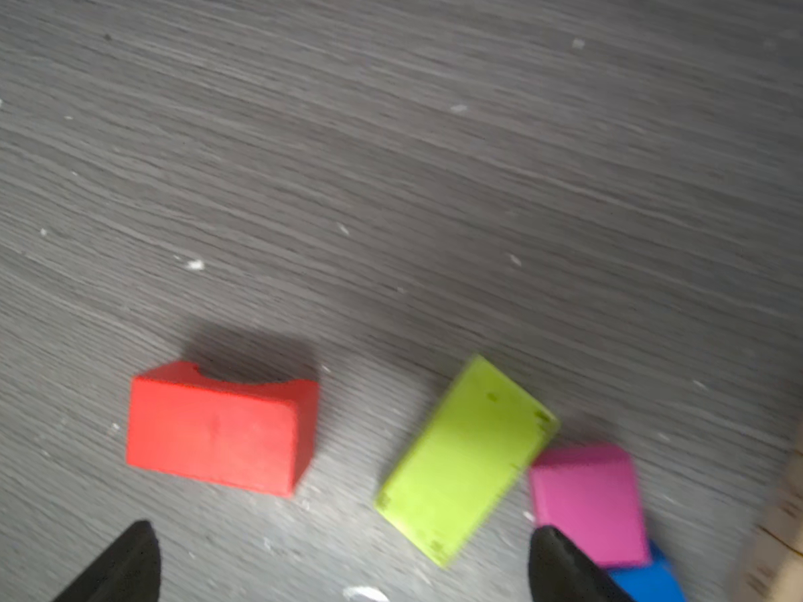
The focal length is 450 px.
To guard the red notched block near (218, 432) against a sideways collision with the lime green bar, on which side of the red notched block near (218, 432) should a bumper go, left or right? right
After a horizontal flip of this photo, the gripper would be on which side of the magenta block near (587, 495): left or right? right
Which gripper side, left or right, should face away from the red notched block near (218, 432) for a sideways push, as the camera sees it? right
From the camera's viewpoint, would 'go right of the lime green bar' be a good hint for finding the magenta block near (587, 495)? yes
